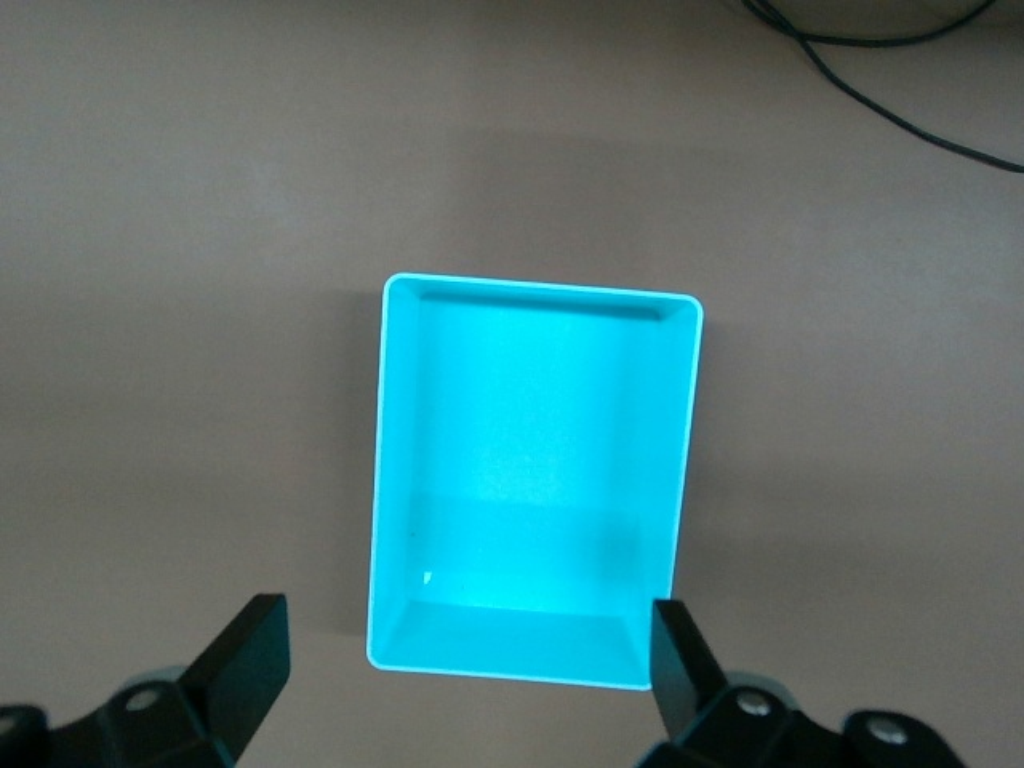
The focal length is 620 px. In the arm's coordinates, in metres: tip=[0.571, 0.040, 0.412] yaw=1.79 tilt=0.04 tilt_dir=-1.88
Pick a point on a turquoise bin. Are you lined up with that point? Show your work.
Turquoise bin: pixel (535, 400)
Spot straight below the gripper: (515, 407)
Gap right in the picture ≈ 0.018 m
Gap up in the picture ≈ 0.006 m
Picture right, in the arm's axes = (cos(yaw), sin(yaw)) = (cos(1.79), sin(1.79)) = (-0.217, 0.976)
Picture up, in the arm's axes = (-sin(yaw), cos(yaw)) = (-0.976, -0.217)
Move = gap right × picture right + gap up × picture up = 0.018 × (-0.217, 0.976) + 0.006 × (-0.976, -0.217) = (-0.010, 0.016) m
Target = tip + move = (0.571, 0.040) + (-0.010, 0.016) = (0.561, 0.056) m
Length of the move = √((-0.010)² + 0.016²) = 0.019 m
Lined up (within 0.02 m)? 0.019 < 0.02, so yes
